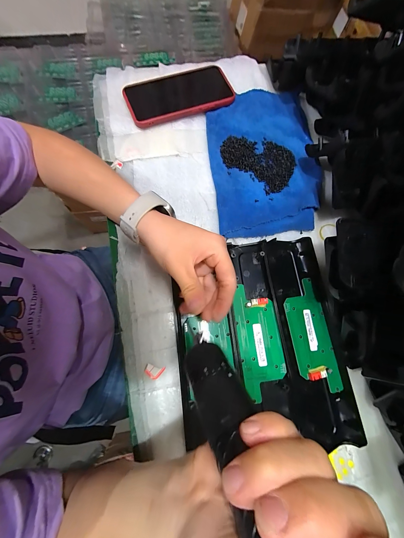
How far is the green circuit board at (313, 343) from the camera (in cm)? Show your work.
Edges: (302, 279), (331, 393)
Physical size across the view: about 14.5 cm
Size in the image = sqrt((331 - 302)^2 + (393 - 279)^2) = 118 px
Focal length: about 220 px
Depth = focal length * physical size / size in the image = 220 * 14.5 / 118 = 27.0 cm
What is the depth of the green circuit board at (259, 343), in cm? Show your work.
Edges: (240, 284), (259, 403)
Physical size across the view: about 14.8 cm
Size in the image = sqrt((259 - 240)^2 + (403 - 284)^2) = 121 px
Depth = focal length * physical size / size in the image = 220 * 14.8 / 121 = 26.9 cm
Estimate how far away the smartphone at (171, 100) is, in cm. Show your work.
Edges: (128, 110), (229, 83)
Physical size across the view: about 16.5 cm
Size in the image = sqrt((229 - 128)^2 + (110 - 83)^2) = 105 px
Depth = focal length * physical size / size in the image = 220 * 16.5 / 105 = 34.6 cm
